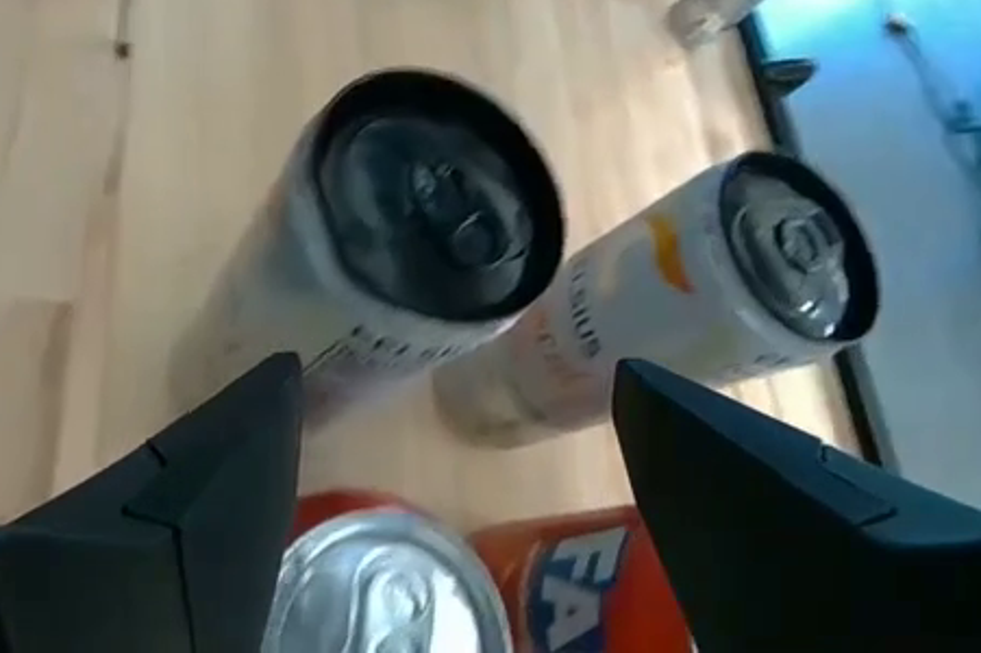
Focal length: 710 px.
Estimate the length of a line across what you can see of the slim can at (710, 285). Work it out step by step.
True size ~ 16.1 cm
Endpoints: (437, 398), (858, 225)
Size in the image = sqrt((858 - 437)**2 + (398 - 225)**2) = 455 px
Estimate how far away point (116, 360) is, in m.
0.246
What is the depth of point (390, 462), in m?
0.273
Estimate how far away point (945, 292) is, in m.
2.424
